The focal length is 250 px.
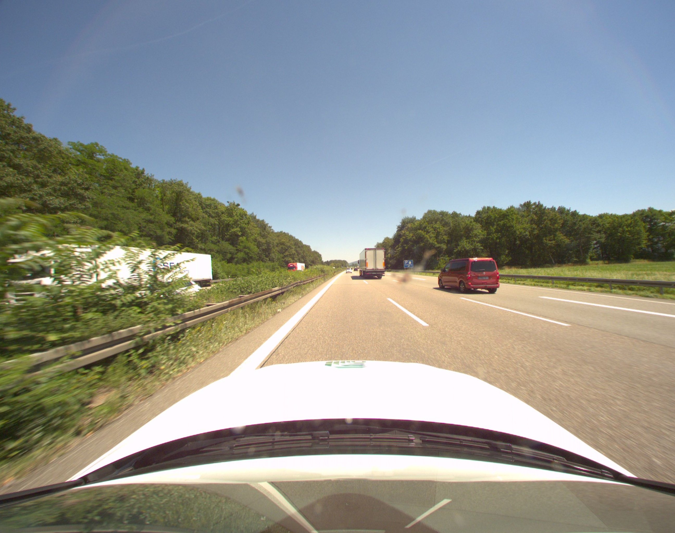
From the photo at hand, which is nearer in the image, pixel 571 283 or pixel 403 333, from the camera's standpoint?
pixel 403 333

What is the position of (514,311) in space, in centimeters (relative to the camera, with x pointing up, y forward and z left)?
(-151, 834, -571)

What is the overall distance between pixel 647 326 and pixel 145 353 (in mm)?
10690

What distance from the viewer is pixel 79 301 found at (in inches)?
134

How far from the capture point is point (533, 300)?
10.7 meters

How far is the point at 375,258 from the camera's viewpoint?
3148cm

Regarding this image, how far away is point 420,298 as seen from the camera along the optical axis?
12.2 metres

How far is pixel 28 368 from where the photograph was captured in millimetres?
2021

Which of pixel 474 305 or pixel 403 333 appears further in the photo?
pixel 474 305

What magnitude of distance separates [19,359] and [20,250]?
1035 mm

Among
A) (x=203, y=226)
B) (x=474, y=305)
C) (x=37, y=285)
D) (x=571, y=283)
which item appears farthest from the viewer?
(x=203, y=226)

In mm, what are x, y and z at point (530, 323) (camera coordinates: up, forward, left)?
(-1492, 6551, -4892)

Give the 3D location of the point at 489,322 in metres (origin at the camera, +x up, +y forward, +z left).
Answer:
(-1.53, 6.79, -3.95)

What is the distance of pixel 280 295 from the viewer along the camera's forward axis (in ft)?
38.7

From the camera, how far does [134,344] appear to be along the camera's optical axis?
3.75m

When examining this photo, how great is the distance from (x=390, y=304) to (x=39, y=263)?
9.41 m

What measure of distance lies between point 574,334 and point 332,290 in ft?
41.8

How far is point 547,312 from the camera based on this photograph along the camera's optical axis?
800 centimetres

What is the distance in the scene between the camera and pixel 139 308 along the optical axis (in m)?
4.11

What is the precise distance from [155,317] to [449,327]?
19.9 feet

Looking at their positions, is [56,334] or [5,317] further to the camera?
[56,334]

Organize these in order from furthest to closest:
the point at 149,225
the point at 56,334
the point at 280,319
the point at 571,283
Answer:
the point at 149,225 > the point at 571,283 > the point at 280,319 > the point at 56,334

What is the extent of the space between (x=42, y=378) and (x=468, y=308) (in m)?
9.82
